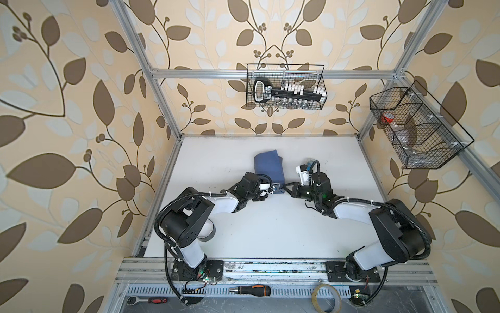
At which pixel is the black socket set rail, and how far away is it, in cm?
(263, 90), 85.0 cm
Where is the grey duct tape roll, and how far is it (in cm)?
(208, 232), 81.0 cm
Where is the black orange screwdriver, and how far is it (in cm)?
(259, 290), 69.0 cm
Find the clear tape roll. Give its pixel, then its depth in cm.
(315, 291), 71.2 cm
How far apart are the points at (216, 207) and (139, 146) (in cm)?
56.5
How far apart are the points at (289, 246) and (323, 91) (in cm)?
68.0
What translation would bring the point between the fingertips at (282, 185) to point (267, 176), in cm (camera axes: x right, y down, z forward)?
-7.5, -5.1, -7.9
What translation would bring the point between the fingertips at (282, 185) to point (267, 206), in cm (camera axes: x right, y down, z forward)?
-6.8, 10.5, 4.0
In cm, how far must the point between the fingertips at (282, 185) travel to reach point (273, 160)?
17.8
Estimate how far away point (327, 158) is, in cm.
111.6
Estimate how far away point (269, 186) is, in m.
0.793
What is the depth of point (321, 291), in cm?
71.5
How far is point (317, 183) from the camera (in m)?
0.699
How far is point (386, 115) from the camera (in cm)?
89.2
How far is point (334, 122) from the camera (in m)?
1.193
